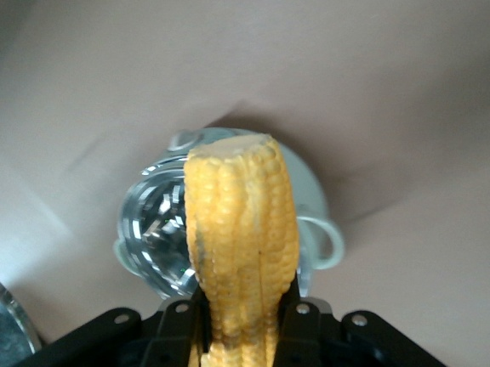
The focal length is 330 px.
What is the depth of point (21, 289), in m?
0.796
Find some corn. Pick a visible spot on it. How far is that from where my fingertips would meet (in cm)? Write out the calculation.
Where the fingertips would meet: pixel (252, 284), depth ≈ 16.4 cm
Corn: pixel (242, 234), depth ≈ 11.5 cm
Ahead = object depth − fingertip depth = 11.5 − 16.4 = -4.9 cm
Right of the fingertips ≈ 0.0 cm
Down from the fingertips ≈ -3.5 cm
Total distance = √(ahead² + right² + down²) = √((-4.9)² + 0.0² + (-3.5)²) = 6.0 cm
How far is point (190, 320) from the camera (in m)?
0.110
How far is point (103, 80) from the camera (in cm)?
47.0
